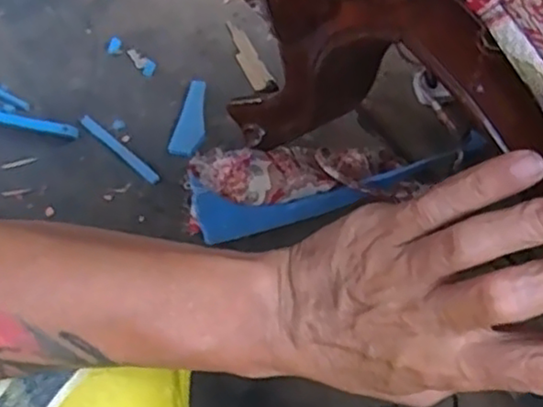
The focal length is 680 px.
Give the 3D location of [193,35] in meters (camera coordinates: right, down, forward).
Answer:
(-0.123, -0.266, 1.099)

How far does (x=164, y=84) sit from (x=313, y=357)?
2.646ft

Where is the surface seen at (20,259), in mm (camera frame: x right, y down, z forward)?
(-106, 24, 297)

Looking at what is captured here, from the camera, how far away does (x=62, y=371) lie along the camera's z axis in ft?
1.06

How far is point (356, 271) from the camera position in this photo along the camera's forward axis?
0.966 ft

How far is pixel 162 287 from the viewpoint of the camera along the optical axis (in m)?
0.31

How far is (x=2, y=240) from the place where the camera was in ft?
0.99

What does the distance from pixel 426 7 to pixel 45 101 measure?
89.1 centimetres

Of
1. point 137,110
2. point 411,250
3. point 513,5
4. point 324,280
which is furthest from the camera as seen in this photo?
point 137,110

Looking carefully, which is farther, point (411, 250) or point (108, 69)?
point (108, 69)

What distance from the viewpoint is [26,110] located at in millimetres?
1008

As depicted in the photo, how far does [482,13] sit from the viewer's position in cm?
24.5

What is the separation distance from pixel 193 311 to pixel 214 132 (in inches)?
28.46

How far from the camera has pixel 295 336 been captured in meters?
0.31

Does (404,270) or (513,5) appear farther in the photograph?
(404,270)

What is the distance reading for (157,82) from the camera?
3.479ft

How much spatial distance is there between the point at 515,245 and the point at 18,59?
3.320ft

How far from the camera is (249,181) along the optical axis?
0.87 meters

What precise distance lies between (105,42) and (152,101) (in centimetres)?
13.4

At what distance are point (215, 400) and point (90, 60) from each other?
59.5cm

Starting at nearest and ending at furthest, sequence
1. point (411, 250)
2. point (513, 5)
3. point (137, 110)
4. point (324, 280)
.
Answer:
point (513, 5)
point (411, 250)
point (324, 280)
point (137, 110)

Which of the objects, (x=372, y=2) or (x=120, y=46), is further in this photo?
(x=120, y=46)

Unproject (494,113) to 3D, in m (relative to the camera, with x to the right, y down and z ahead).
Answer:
(0.093, -0.038, 0.281)
